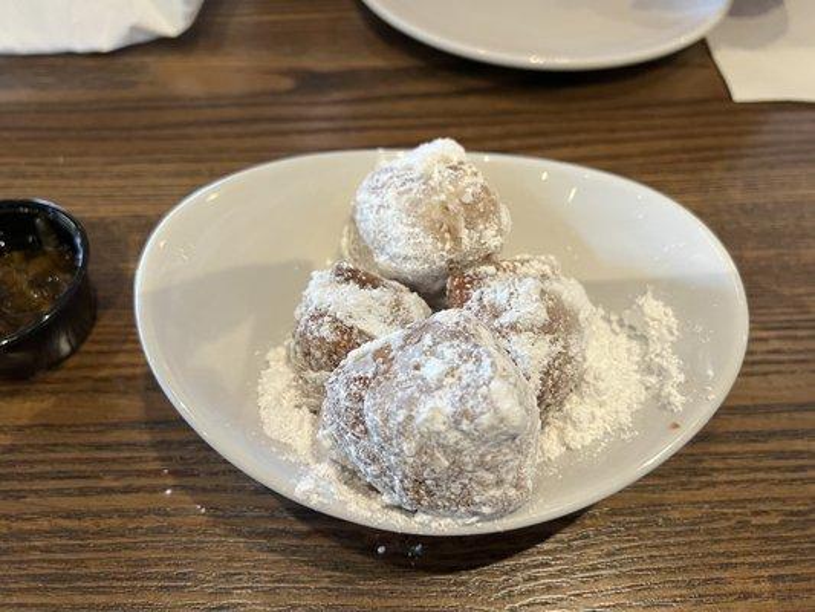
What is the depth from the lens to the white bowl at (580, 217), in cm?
26.5
